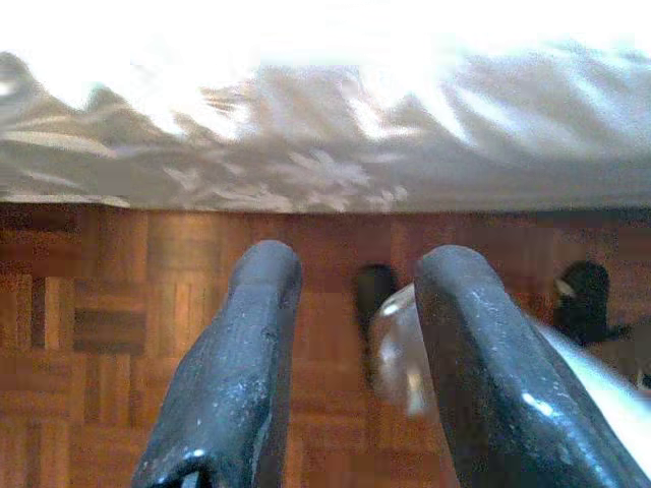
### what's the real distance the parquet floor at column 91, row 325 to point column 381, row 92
Roughly 70.9 centimeters in a straight line.

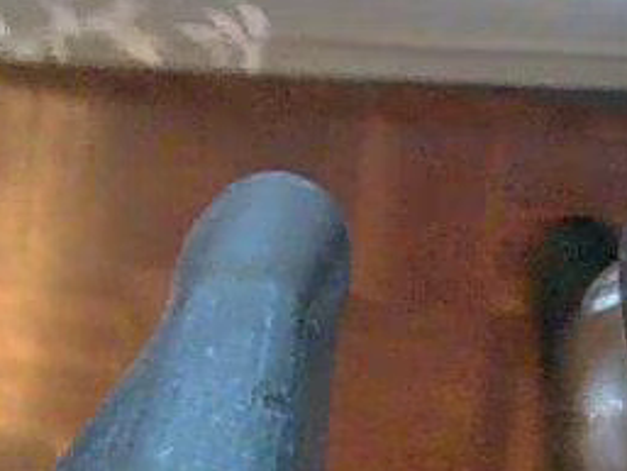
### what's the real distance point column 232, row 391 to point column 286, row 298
Roughly 1.2 centimeters in a straight line.

